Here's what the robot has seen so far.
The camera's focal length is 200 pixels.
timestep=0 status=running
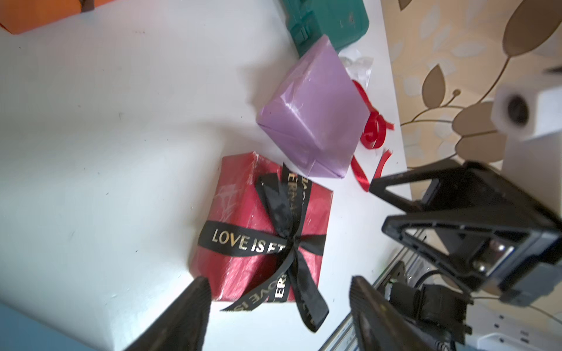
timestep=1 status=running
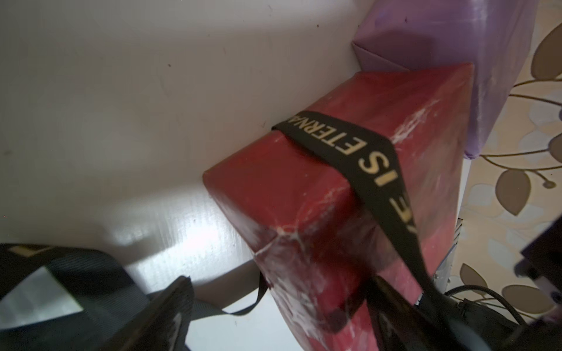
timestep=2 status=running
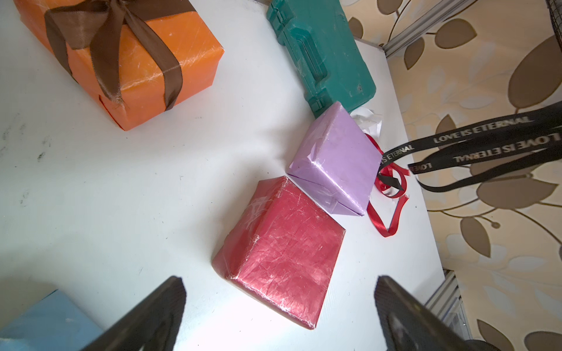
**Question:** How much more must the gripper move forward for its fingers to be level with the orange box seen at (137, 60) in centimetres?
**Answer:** 14.8 cm

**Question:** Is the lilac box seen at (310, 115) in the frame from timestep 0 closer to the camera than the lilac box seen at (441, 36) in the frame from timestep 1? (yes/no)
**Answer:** No

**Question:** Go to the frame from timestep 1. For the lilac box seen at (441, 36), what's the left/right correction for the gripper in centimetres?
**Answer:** Right by 9.2 cm

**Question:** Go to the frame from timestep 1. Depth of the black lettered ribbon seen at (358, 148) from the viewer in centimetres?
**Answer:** 8.0 cm

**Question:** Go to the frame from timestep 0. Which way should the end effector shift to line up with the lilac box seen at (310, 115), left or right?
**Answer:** Right

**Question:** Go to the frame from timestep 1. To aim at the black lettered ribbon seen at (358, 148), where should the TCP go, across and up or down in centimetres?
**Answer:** Right by 3.2 cm, up by 6.1 cm

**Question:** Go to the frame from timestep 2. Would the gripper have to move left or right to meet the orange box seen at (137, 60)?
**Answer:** Left

